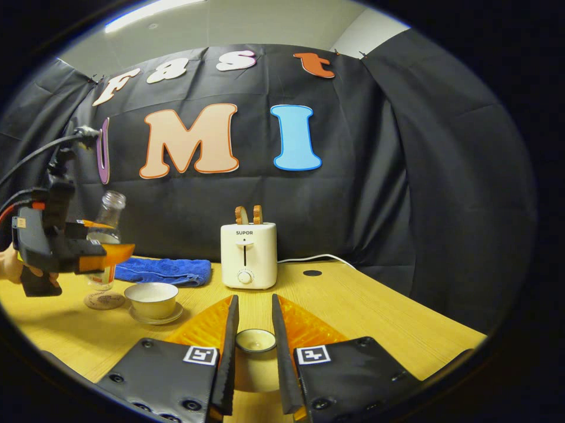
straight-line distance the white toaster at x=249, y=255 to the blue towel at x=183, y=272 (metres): 0.198
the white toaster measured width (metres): 0.131
